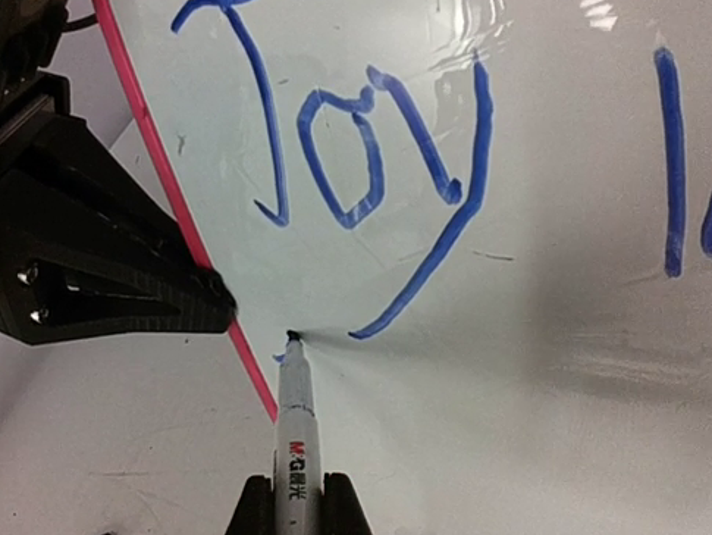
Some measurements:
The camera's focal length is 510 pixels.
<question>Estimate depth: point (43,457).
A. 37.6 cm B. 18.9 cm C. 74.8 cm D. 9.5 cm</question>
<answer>A.</answer>
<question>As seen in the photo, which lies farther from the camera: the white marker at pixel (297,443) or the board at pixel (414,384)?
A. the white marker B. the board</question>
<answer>B.</answer>
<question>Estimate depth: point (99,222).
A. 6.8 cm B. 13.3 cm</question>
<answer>B.</answer>
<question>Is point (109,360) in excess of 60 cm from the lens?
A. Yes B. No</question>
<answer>B.</answer>
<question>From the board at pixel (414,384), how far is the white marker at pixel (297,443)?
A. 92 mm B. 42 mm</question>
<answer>B.</answer>
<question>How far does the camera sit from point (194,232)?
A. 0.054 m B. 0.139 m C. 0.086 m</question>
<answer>B.</answer>
